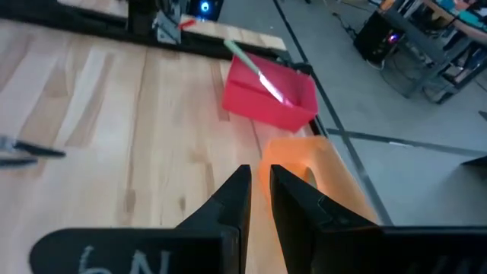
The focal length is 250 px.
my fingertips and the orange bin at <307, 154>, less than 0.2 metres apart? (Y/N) N
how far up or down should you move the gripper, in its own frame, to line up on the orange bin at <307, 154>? 0.133 metres down
